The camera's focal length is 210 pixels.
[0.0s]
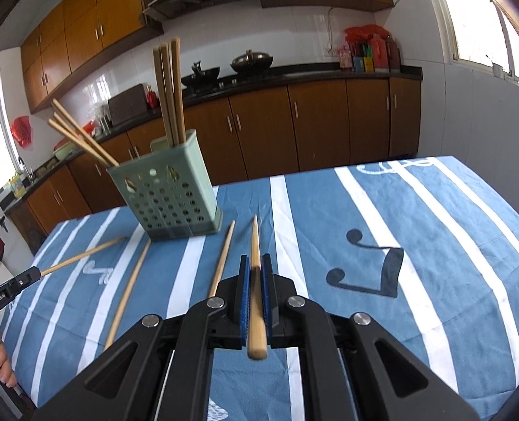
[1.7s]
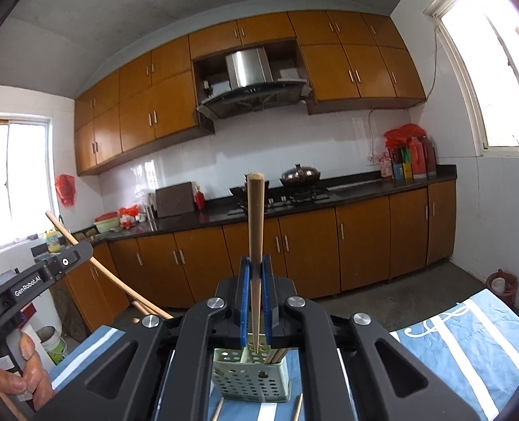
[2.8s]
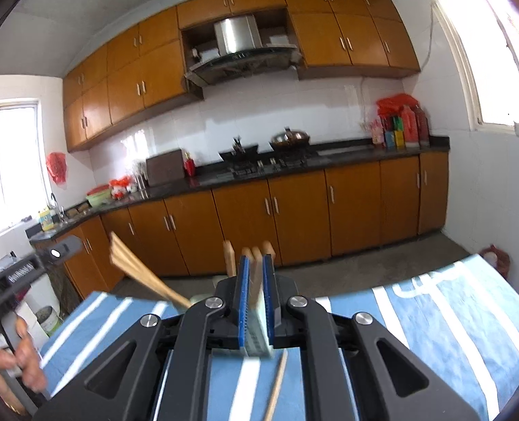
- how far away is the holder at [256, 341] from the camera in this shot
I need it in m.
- 0.29 m
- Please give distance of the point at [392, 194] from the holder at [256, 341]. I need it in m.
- 1.48 m
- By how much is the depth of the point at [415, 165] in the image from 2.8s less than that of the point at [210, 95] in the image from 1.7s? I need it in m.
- 0.54 m
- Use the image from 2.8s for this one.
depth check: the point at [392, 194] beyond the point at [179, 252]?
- No
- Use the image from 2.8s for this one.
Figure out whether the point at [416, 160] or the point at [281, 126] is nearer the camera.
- The point at [416, 160]
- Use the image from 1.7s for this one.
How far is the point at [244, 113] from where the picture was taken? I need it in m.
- 1.84 m
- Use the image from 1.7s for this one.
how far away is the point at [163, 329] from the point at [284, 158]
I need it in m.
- 1.90 m
